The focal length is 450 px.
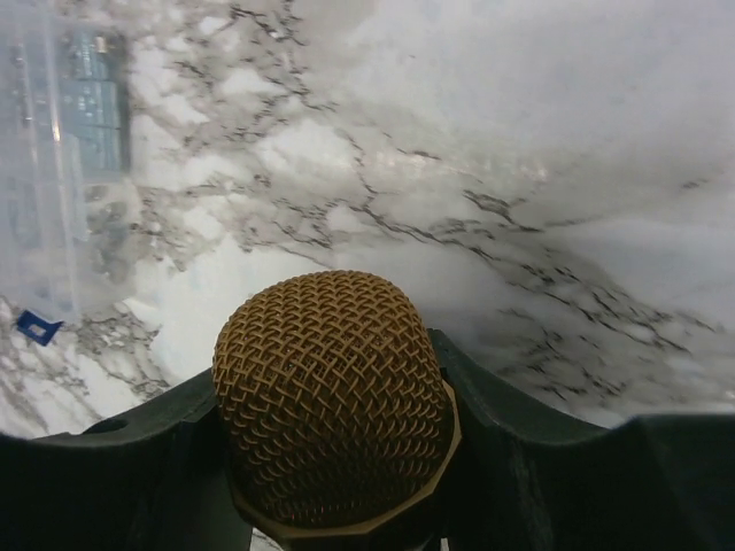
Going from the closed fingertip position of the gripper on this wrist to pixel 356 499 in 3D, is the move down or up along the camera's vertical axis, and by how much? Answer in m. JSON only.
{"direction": "down", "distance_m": 0.022}

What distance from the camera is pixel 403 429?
8.5cm

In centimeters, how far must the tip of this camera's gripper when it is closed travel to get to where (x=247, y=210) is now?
7.2

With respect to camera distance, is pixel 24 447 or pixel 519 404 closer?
pixel 24 447

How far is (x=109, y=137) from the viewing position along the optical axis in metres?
0.204

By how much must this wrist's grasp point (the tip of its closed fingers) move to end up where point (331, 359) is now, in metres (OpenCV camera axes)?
(-0.001, -0.005, -0.066)

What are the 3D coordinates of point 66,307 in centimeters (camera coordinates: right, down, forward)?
(-14.7, 1.4, 21.5)

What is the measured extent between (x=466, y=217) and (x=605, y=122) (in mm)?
44

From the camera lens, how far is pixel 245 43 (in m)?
0.162

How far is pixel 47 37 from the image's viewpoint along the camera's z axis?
0.208 metres

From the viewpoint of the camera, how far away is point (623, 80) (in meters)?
0.109

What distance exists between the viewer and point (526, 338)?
13.7cm

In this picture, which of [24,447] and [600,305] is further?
[600,305]

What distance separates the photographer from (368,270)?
15.9 centimetres

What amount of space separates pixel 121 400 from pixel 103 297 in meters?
0.078

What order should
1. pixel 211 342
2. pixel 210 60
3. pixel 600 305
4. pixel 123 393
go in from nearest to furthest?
pixel 600 305, pixel 210 60, pixel 211 342, pixel 123 393

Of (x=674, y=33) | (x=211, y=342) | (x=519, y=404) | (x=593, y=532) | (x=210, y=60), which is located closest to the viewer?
(x=593, y=532)

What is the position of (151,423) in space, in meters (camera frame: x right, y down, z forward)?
(-0.036, 0.023, 0.072)

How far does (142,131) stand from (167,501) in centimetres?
18.5

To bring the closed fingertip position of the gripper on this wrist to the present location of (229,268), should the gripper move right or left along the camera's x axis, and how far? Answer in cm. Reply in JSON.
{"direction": "left", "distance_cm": 5.5}

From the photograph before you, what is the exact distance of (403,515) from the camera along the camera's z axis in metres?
0.087

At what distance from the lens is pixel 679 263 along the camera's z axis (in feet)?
0.368

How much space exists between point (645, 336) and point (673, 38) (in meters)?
0.073

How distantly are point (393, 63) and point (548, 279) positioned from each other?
7.9cm

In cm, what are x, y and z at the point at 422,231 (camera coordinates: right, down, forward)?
(1.7, -1.5, 14.5)

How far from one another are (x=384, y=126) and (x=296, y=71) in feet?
0.129

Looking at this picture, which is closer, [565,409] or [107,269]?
[565,409]
